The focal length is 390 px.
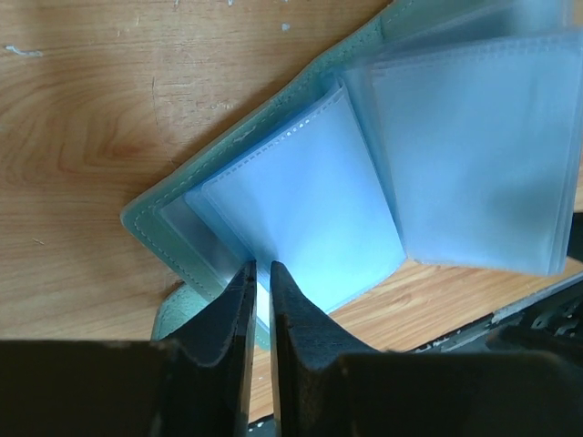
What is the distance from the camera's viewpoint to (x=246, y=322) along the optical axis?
0.286 feet

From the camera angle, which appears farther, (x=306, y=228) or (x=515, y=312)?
(x=515, y=312)

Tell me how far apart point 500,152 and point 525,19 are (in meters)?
0.042

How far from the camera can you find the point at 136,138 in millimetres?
109

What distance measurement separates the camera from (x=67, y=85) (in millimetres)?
94

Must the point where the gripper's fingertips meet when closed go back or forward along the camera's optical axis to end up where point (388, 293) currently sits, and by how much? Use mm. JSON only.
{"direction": "forward", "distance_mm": 72}

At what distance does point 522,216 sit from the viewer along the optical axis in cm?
13.5

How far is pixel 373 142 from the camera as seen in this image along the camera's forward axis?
0.140 meters

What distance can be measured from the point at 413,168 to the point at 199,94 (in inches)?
3.10

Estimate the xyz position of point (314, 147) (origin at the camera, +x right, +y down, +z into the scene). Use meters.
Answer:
(0.007, -0.023, 0.130)

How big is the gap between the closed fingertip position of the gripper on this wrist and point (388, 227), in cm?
5.5

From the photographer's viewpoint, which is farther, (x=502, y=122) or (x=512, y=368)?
(x=502, y=122)

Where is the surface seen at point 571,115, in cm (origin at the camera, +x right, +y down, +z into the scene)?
(7.4, -2.7, 10.8)

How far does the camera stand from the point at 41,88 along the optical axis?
91 millimetres

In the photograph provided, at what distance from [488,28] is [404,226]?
74 millimetres

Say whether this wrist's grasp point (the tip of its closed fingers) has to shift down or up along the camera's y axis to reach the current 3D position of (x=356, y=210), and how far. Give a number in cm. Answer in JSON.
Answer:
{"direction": "up", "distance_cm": 2.2}

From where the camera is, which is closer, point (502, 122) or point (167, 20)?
point (167, 20)

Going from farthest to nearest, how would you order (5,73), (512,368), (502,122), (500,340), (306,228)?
(500,340), (306,228), (502,122), (5,73), (512,368)

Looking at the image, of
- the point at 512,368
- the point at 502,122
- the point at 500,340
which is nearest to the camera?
the point at 512,368

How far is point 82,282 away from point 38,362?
10.4 cm

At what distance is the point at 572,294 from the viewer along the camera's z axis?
35.4 centimetres

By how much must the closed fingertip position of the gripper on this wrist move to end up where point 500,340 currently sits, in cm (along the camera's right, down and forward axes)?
(18.0, 7.9, 17.7)

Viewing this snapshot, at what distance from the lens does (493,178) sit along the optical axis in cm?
13.1

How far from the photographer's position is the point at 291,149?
126 millimetres

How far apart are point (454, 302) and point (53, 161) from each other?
249 millimetres

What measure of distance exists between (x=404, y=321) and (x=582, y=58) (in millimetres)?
180

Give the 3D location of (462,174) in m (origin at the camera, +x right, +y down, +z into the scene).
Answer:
(0.057, -0.015, 0.136)
